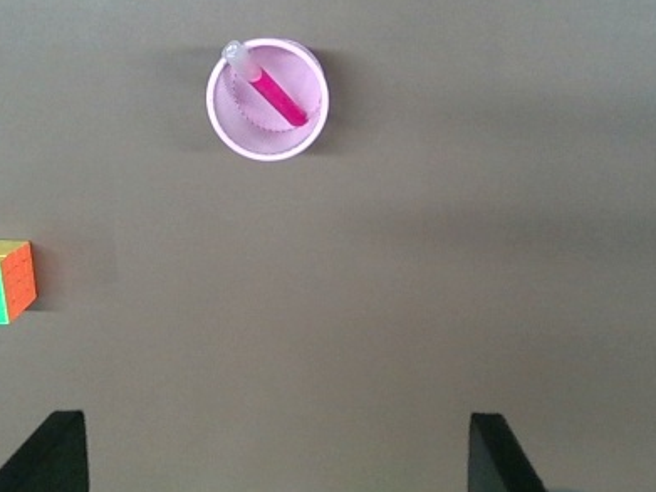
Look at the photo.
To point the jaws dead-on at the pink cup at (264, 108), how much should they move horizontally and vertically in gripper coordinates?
To line the gripper up with the pink cup at (264, 108) in its own frame, it should move 3.8 cm left and 11.2 cm up.
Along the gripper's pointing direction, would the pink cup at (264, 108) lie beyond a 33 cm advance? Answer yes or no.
yes
